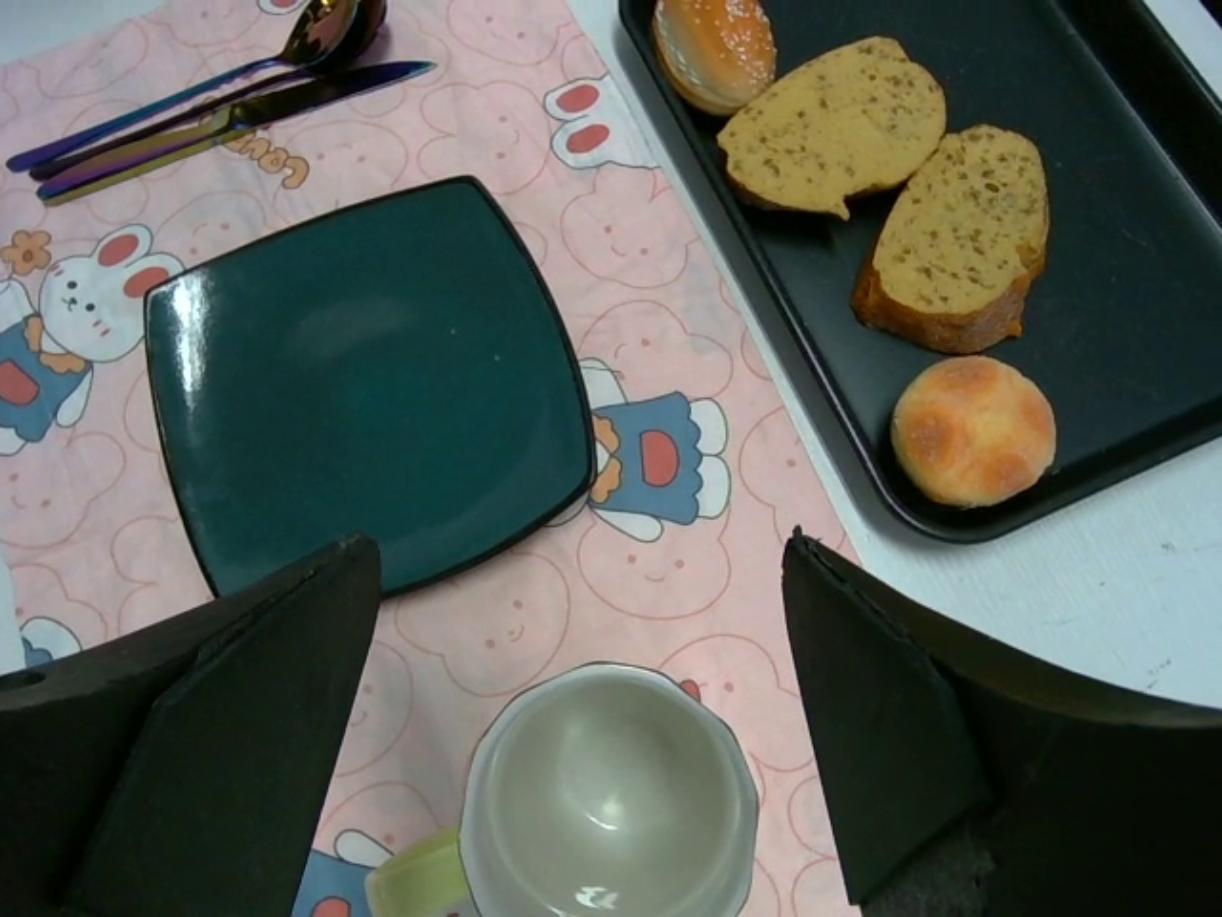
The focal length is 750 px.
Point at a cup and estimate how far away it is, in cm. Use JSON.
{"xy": [608, 805], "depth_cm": 29.5}
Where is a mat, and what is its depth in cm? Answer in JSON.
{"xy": [669, 213], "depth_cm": 37.4}
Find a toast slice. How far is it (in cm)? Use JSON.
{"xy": [955, 237], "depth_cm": 34.3}
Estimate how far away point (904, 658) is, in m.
0.09
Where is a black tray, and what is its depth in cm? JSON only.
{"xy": [1146, 251], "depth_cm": 36.1}
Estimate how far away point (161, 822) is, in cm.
7.6
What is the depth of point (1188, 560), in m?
0.32
